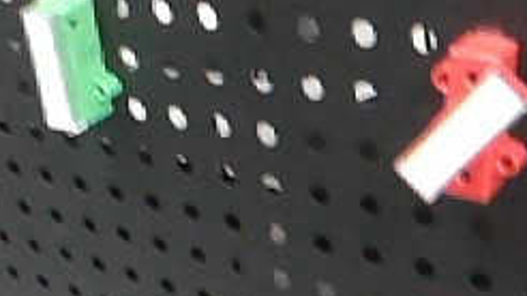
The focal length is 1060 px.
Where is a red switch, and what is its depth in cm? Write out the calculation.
Pixel: (465, 155)
Opposite edges: (449, 193), (511, 37)
Apparent size = √((511 - 449)² + (193 - 37)²) = 168 px
Physical size ≈ 3.9 cm
Depth = focal length × physical size / apparent size = 1060 × 3.9 / 168 = 24.6 cm
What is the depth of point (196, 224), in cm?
33.1
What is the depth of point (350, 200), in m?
0.29
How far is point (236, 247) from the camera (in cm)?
32.4
